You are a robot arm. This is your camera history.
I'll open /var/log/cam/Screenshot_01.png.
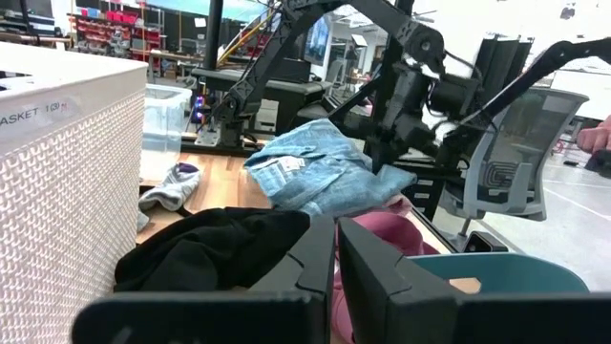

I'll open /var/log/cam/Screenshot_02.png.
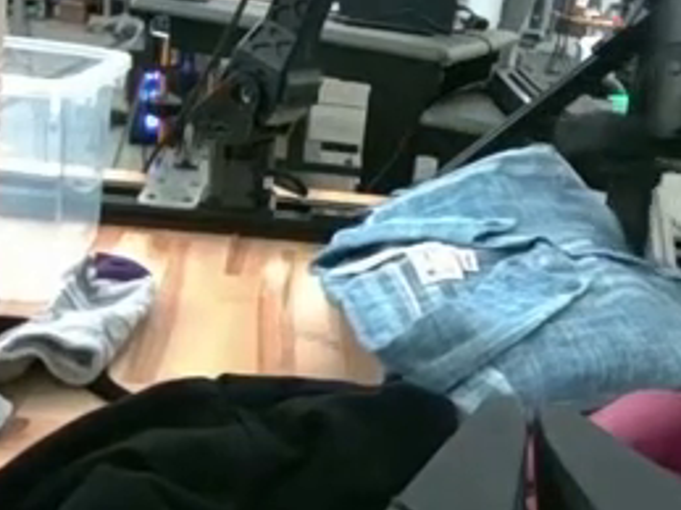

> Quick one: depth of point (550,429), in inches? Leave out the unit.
3.7
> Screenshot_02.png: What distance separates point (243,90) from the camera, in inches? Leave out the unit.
28.6
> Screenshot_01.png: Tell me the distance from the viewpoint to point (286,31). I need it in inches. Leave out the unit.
24.7
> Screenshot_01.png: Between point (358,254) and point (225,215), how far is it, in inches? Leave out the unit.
13.0
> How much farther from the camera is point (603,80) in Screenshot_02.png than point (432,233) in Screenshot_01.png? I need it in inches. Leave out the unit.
13.5
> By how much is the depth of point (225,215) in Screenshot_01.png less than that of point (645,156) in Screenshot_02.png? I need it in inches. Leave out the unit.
6.8
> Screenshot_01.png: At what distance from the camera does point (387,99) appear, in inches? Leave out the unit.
39.7
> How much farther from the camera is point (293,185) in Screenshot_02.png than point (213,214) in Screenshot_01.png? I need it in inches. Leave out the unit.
25.5
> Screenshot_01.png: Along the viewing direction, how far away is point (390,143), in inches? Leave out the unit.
22.4
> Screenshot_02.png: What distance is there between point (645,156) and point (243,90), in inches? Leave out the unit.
13.2
